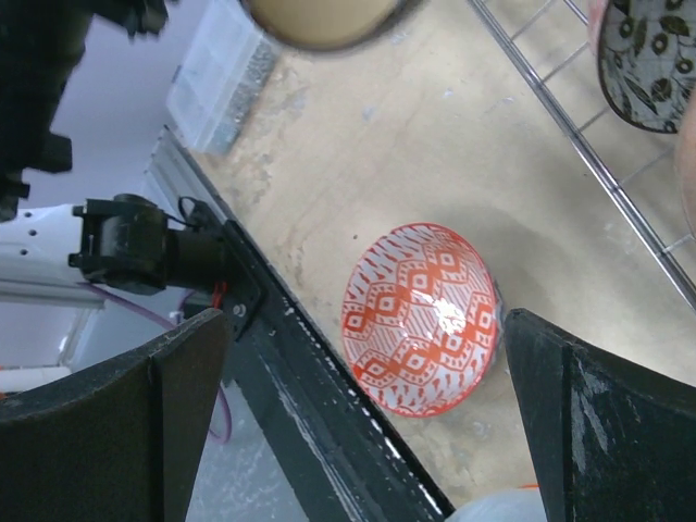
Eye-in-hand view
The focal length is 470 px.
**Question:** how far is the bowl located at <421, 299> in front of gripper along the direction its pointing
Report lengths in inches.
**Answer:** roughly 4.4 in

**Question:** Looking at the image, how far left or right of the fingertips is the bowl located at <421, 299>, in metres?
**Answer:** 0.038 m right

